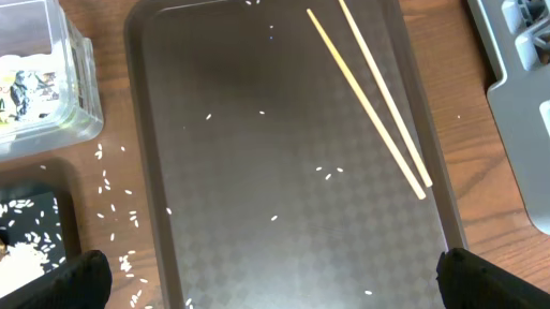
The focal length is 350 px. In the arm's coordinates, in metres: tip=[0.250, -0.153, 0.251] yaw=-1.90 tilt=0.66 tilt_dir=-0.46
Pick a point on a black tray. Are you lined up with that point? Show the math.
Black tray: pixel (320, 270)
Going straight down, the gripper lands at: (247, 227)
Gap right in the picture ≈ 0.073 m
Gap up in the picture ≈ -0.042 m
Picture right, in the arm's axes = (cos(yaw), sin(yaw)) = (cos(-1.90), sin(-1.90)) = (-0.323, -0.946)
Picture up, in the arm's axes = (-sin(yaw), cos(yaw)) = (0.946, -0.323)
Move = gap right × picture right + gap up × picture up = 0.073 × (-0.323, -0.946) + (-0.042) × (0.946, -0.323) = (-0.063, -0.055) m
Goal = tip + move = (0.250, -0.153) + (-0.063, -0.055) = (0.187, -0.208) m
Distance to move = √((-0.063)² + (-0.055)²) = 0.084 m
Lined up (within 0.02 m)? 0.084 ≥ 0.02, so no
